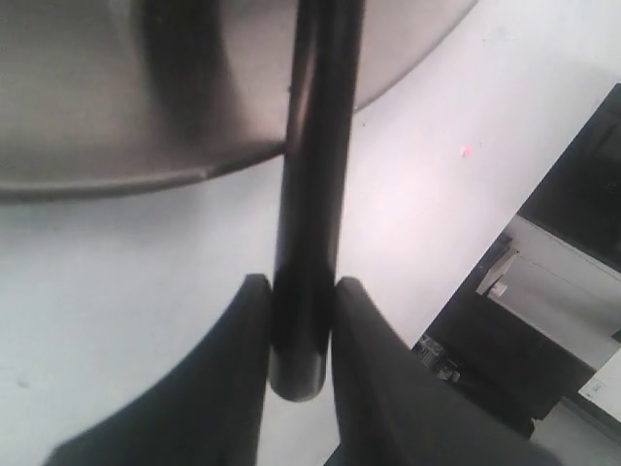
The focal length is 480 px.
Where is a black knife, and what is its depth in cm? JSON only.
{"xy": [312, 194], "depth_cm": 10.5}
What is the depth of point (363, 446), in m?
0.069
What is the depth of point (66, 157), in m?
0.088
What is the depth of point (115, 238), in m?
0.118
